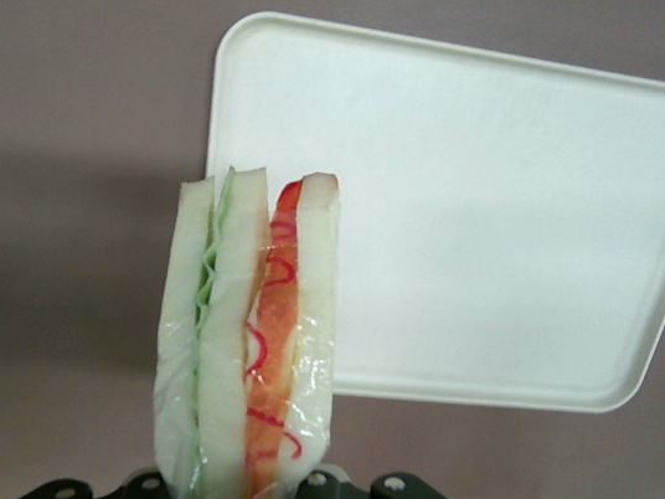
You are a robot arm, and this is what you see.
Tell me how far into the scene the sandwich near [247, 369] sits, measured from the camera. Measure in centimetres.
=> 11.2 cm
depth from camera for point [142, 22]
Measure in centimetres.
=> 30.4 cm
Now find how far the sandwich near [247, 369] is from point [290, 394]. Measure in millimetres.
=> 12 mm
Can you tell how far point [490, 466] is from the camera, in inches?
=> 17.2 in
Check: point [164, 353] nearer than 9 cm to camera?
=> no
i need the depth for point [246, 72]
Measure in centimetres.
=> 31.8 cm
